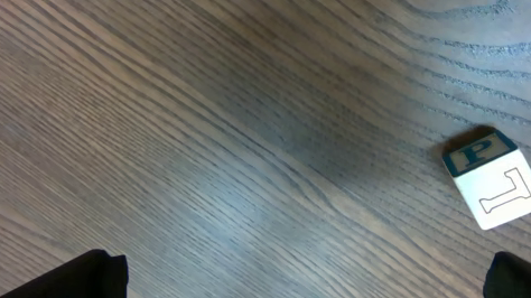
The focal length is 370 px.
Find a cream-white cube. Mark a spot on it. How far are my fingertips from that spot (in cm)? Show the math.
Where the fingertips would meet: at (287, 273), depth ≈ 9.5 cm
Cream-white cube: at (487, 167), depth ≈ 15.6 cm
Forward = object depth − fingertip depth = 15.6 − 9.5 = 6.1 cm
Right of the fingertips ≈ 8.6 cm
Down from the fingertips ≈ -2.4 cm
Total distance = √(forward² + right² + down²) = √(6.1² + 8.6² + (-2.4)²) = 10.8 cm
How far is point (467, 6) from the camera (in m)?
0.165
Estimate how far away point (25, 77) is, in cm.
22.4
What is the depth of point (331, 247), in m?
0.220
